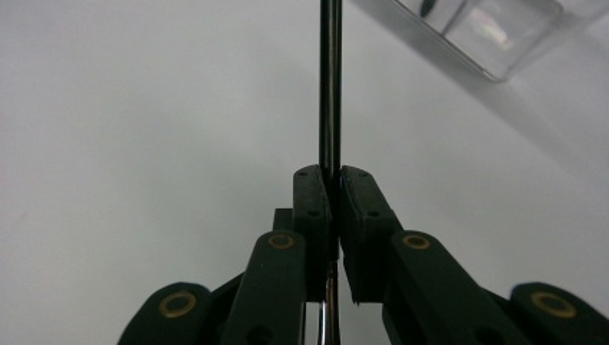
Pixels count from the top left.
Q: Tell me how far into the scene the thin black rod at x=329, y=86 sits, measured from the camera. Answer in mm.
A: The thin black rod at x=329, y=86 sits about 86 mm away.
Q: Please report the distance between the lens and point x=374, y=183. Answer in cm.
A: Looks like 9.0 cm.
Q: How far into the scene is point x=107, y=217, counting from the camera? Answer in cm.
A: Approximately 17.9 cm.
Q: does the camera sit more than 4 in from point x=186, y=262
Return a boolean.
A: True
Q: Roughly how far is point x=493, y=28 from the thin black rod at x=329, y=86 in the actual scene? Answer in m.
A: My estimate is 0.142 m.
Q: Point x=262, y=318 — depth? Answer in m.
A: Point x=262, y=318 sits about 0.049 m away.
